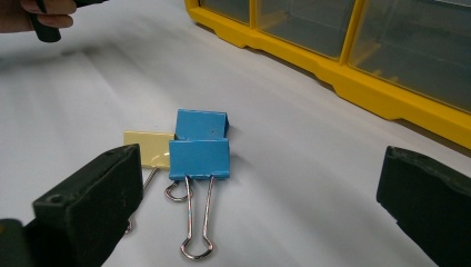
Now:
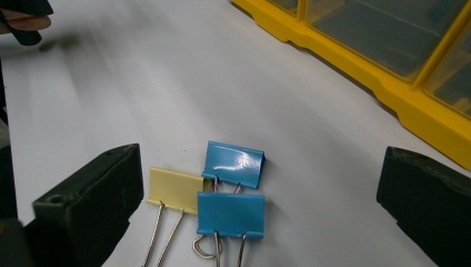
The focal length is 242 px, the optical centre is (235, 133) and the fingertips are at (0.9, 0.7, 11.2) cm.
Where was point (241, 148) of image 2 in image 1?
[207, 112]
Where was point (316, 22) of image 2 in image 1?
[265, 29]
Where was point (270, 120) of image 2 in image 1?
[232, 99]
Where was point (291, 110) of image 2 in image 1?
[250, 91]
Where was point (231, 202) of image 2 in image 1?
[200, 146]
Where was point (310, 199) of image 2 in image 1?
[269, 150]
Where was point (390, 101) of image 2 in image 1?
[326, 76]
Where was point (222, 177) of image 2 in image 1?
[192, 137]
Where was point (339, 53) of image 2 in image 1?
[284, 47]
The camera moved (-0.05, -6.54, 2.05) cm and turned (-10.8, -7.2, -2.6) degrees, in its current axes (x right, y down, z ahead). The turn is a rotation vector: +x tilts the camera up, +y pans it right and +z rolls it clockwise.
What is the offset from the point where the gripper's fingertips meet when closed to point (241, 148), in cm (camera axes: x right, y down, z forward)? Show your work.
In image 1: (207, 112)
Lens distortion: small
Corrected for the turn = (207, 112) rotated by (10.8, 7.2, 2.6) degrees = (239, 64)
Parallax in y = 64 - 148 = -84 px
Pixels from centre = 64 - 133 = -69 px
Depth = (focal length · move down - pixels from centre · move ahead) / parallax = (242 · (-6.54) - (-69) · 2.05) / (-84) = (-1582.68 - (-141.45)) / (-84) = -1441.23 / (-84) = 17.2 cm
Right of the camera = (x - centre x) · depth / focal length = (241 - 235) · 17.2 / 242 = 0.4 cm
Down from the camera = (y - centre y) · depth / focal length = (148 - 133) · 17.2 / 242 = 1.1 cm
From the fingertips = (right, down, depth) - fingertips = (0.4, 1.1, 17.2) - (0.9, 0.7, 11.2) = (-0.5, 0.4, 6.0) cm
Would closing now pinch that exact spot? no
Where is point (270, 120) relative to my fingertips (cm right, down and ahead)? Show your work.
In image 1: (232, 99)
Lens distortion: small
Corrected for the turn = (232, 99) rotated by (10.8, 7.2, 2.6) degrees = (266, 51)
Parallax in y = 51 - 120 = -69 px
Pixels from centre = 51 - 133 = -82 px
Depth = (focal length · move down - pixels from centre · move ahead) / parallax = (242 · (-6.54) - (-82) · 2.05) / (-69) = (-1582.68 - (-168.1)) / (-69) = -1414.58 / (-69) = 20.5 cm
Right of the camera = (x - centre x) · depth / focal length = (270 - 235) · 20.5 / 242 = 3.0 cm
Down from the camera = (y - centre y) · depth / focal length = (120 - 133) · 20.5 / 242 = -1.1 cm
From the fingertips = (right, down, depth) - fingertips = (3.0, -1.1, 20.5) - (0.9, 0.7, 11.2) = (2.1, -1.8, 9.3) cm
Would closing now pinch that exact spot? no
